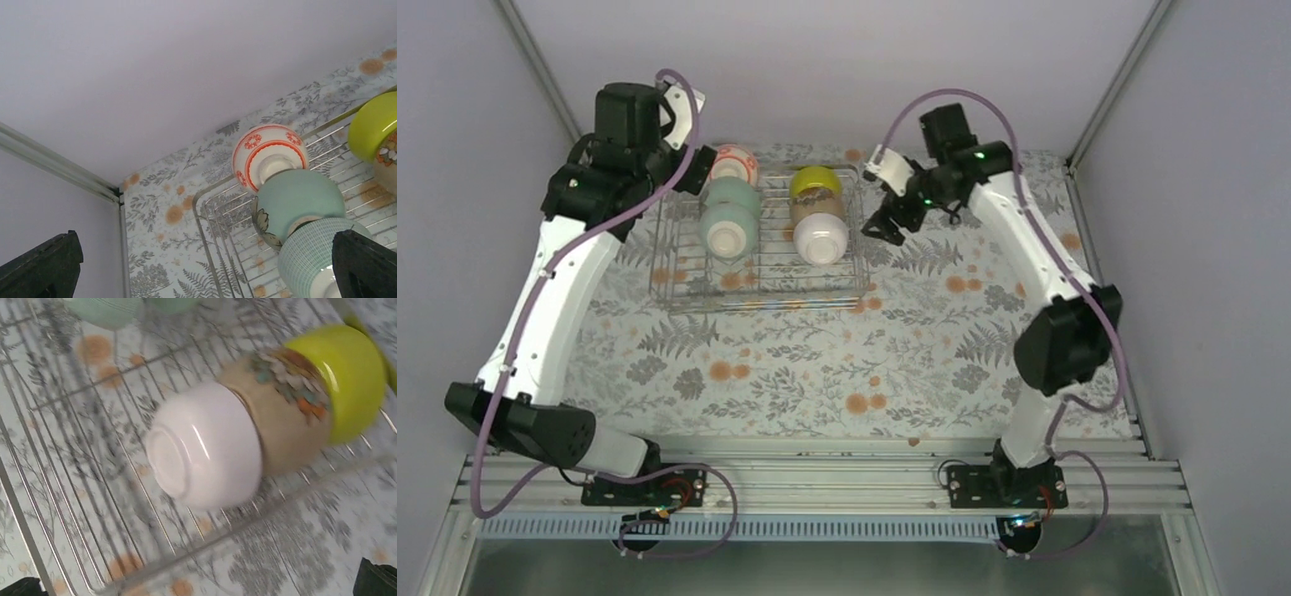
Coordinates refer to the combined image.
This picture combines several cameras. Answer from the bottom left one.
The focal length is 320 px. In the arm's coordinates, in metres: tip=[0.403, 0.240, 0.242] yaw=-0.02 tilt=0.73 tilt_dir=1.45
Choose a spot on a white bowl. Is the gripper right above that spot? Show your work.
White bowl: pixel (205, 455)
Going straight down, the gripper lands at: (181, 579)
Error right in the image ~ 0.012 m
Error up in the image ~ 0.088 m
Image right, in the arm's axes = (cos(yaw), sin(yaw)) = (cos(-0.02), sin(-0.02)) = (1.000, -0.020)
Image up, in the arm's axes = (-sin(yaw), cos(yaw)) = (0.020, 1.000)
Move = error right * image right + error up * image up = 0.012 * (1.000, -0.020) + 0.088 * (0.020, 1.000) = (0.014, 0.088) m
New position = tip + move = (0.403, 0.240) + (0.014, 0.088) = (0.417, 0.328) m
Distance to move = sqrt(0.014**2 + 0.088**2) = 0.089 m
Lined up (within 0.02 m)? 0.089 >= 0.02, so no
